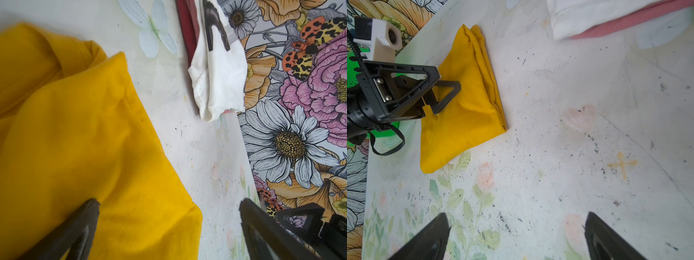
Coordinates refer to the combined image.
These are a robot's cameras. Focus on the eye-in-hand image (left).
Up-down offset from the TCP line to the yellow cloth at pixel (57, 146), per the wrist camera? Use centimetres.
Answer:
up 4.1 centimetres
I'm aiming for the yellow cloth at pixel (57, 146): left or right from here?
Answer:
left
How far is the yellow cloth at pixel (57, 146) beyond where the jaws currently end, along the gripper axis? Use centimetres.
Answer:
0.8 centimetres
